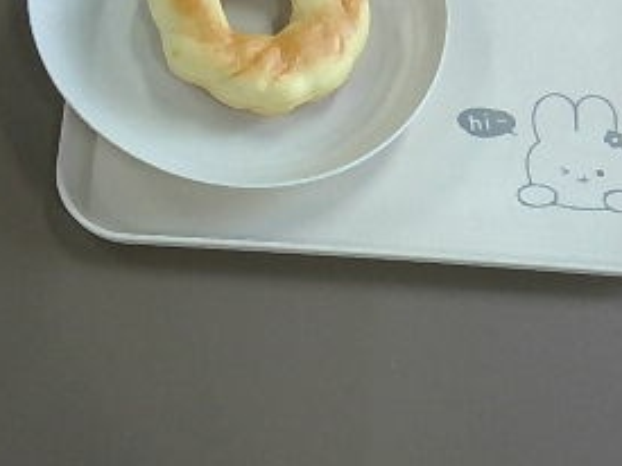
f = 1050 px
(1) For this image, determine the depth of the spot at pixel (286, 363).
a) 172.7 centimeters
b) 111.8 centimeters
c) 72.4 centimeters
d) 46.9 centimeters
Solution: d) 46.9 centimeters
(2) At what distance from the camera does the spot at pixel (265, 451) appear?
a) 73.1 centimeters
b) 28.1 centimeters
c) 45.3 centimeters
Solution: c) 45.3 centimeters
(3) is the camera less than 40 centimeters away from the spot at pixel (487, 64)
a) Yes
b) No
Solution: b) No
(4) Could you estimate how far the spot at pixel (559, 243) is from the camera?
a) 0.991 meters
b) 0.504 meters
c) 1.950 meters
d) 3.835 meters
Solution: b) 0.504 meters
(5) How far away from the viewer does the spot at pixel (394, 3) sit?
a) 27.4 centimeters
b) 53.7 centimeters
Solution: b) 53.7 centimeters
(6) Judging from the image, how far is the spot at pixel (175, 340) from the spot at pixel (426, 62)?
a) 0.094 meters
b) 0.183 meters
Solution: b) 0.183 meters
